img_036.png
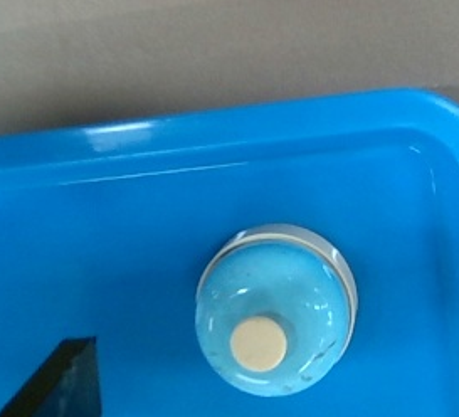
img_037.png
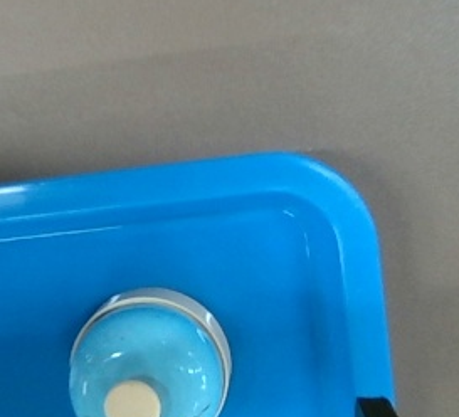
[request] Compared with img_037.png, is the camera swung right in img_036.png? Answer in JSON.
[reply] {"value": "no"}
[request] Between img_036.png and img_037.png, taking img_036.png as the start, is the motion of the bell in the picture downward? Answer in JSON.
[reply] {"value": "yes"}
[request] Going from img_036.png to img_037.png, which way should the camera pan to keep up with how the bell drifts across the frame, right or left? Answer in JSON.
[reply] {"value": "left"}
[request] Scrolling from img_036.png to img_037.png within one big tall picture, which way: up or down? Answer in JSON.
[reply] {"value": "up"}
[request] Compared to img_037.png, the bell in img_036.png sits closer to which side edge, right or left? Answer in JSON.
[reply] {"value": "right"}
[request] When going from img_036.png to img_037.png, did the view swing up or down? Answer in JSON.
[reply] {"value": "up"}
